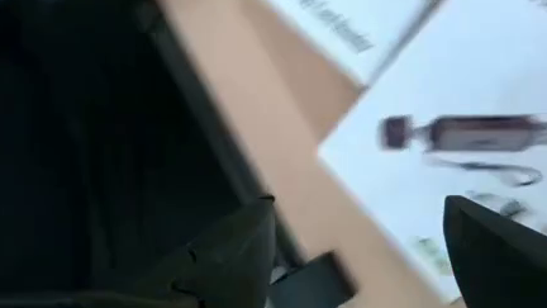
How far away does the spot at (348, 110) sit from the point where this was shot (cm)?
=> Roughly 17.7 cm.
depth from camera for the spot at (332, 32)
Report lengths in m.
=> Somewhere near 0.171 m.
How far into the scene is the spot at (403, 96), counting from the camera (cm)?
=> Depth: 15.9 cm.
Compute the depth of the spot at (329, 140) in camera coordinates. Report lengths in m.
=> I'd say 0.183 m.
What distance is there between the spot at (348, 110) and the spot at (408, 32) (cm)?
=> It's about 4.2 cm.
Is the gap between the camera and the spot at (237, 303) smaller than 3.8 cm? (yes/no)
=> No
